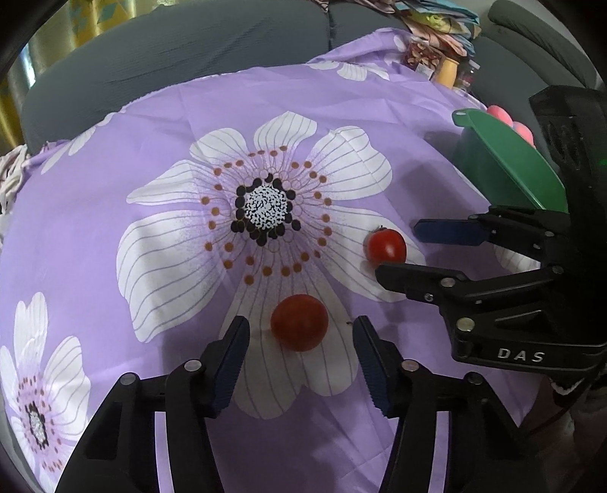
sensor-to-green bowl at <492, 158> distance (centimeters): 14.5
width across the dark red tomato at <300, 319> (centimeters): 3.0
farther object (the purple flowered cloth at <216, 199> | the dark red tomato at <300, 319>): purple flowered cloth
